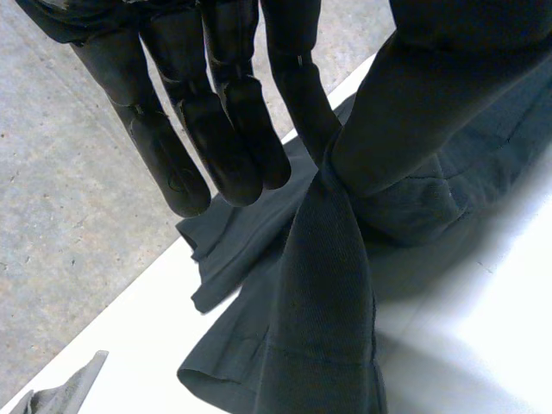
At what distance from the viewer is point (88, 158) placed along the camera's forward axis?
0.590 m

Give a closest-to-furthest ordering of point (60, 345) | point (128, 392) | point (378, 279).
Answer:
point (378, 279) → point (128, 392) → point (60, 345)

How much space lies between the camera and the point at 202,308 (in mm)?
372

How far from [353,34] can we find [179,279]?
2.506ft

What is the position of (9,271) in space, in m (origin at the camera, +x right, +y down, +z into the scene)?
(-0.431, 0.099, 0.542)

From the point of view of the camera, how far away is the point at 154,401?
300 millimetres

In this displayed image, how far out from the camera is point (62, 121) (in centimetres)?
56.9

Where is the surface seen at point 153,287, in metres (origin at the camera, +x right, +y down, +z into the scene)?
(-0.196, 0.124, 0.536)

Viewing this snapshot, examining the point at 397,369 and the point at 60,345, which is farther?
the point at 60,345

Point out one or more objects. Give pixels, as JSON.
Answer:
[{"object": "garment", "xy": [328, 285]}, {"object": "table", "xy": [448, 345]}]

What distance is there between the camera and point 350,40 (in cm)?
87.7

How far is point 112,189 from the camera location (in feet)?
2.010

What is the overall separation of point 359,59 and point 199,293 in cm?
77.4

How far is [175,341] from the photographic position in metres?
0.359

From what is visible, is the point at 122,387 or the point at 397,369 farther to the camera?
the point at 122,387

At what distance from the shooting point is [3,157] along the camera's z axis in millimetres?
531

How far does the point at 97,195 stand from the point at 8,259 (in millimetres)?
166

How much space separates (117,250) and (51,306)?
0.138 metres
